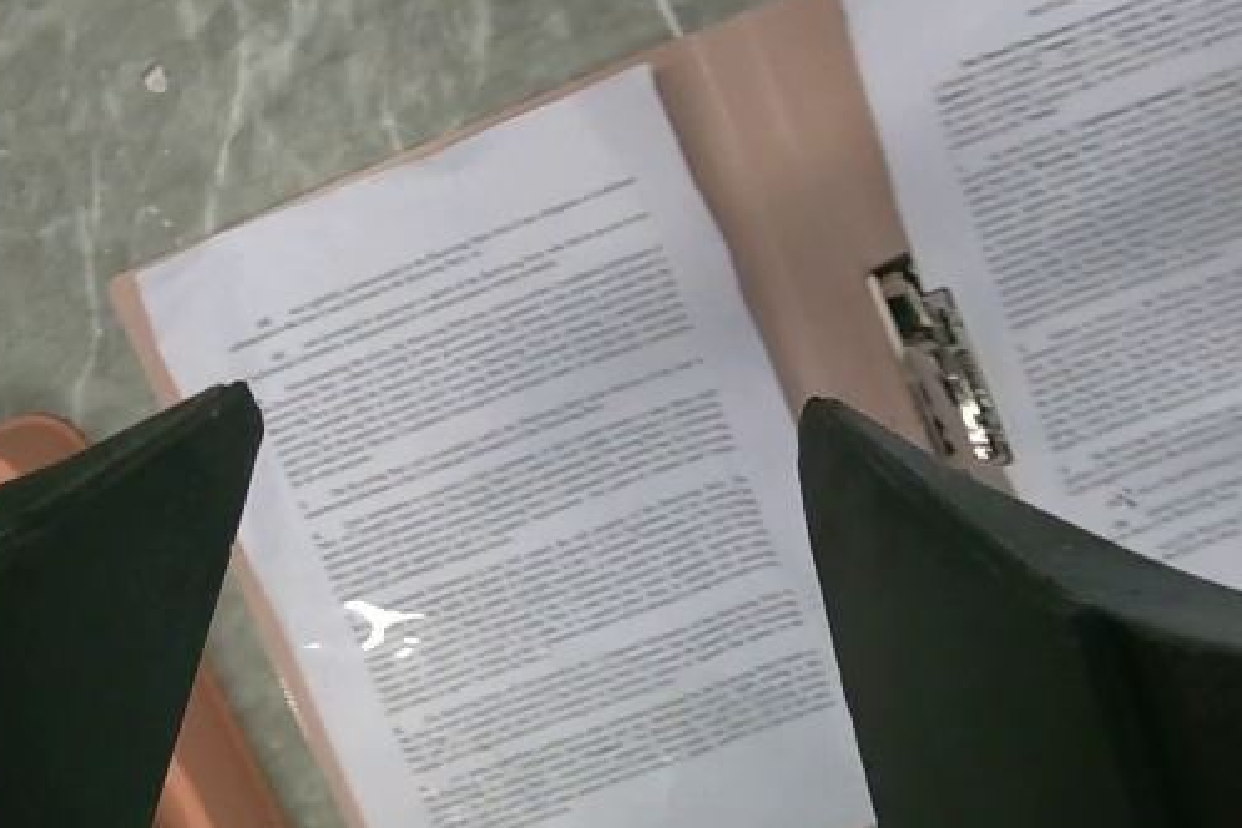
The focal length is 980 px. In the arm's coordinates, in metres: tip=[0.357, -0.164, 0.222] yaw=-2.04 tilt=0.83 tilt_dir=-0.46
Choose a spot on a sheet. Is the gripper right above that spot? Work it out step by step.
Sheet: at (1108, 53)
Going straight down, the gripper lands at: (556, 312)
Error right in the picture ≈ 0.196 m
Error up in the picture ≈ 0.096 m
Picture right, in the arm's axes = (cos(yaw), sin(yaw)) = (cos(-2.04), sin(-2.04)) = (-0.452, -0.892)
Picture up, in the arm's axes = (-sin(yaw), cos(yaw)) = (0.892, -0.452)
Move = error right · picture right + error up · picture up = 0.196 · (-0.452, -0.892) + 0.096 · (0.892, -0.452) = (-0.003, -0.218) m
Target = tip + move = (0.357, -0.164) + (-0.003, -0.218) = (0.354, -0.382) m
Distance to move = √((-0.003)² + (-0.218)²) = 0.218 m
Lined up (within 0.02 m)? 0.218 ≥ 0.02, so no
